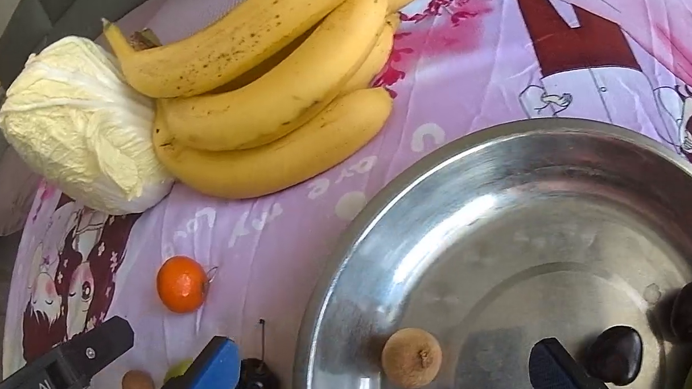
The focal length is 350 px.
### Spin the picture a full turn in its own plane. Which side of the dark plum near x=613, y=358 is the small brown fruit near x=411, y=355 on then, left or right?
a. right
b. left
b

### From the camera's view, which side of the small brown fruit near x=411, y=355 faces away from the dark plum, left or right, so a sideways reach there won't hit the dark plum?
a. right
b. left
b

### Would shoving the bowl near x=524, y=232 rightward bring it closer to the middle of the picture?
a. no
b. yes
a

